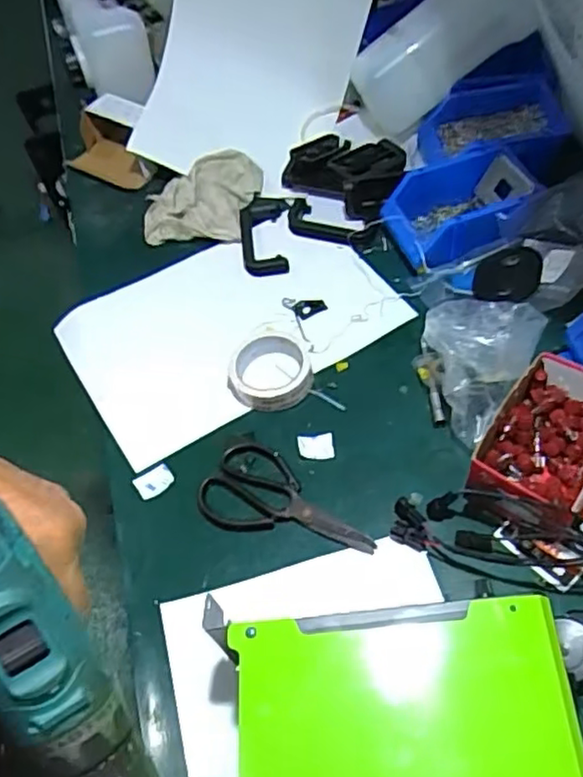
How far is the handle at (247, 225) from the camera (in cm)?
87.8
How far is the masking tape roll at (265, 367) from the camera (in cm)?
75.4
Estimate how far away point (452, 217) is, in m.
0.808
